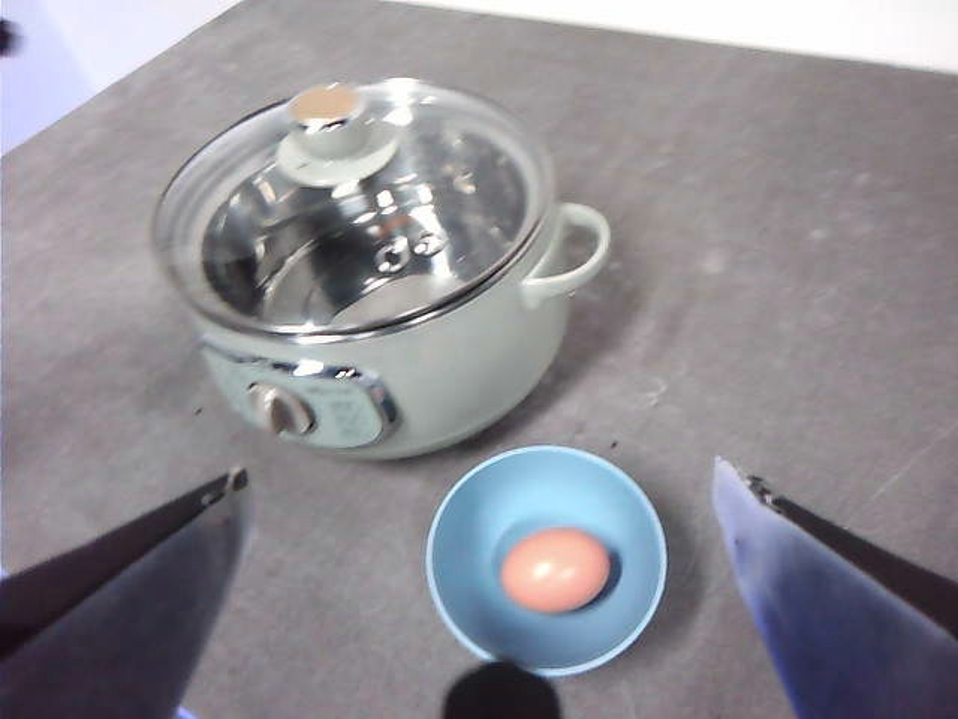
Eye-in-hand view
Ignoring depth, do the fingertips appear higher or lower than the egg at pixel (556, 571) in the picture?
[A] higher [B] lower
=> [A]
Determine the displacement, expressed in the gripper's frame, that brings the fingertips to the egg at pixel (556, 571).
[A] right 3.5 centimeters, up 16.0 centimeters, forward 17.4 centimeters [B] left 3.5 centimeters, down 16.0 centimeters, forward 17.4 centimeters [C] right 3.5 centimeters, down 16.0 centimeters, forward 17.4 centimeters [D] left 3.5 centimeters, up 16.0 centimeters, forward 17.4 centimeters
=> [C]
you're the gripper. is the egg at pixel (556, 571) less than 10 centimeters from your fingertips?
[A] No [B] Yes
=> [A]
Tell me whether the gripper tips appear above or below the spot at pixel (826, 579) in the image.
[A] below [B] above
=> [B]
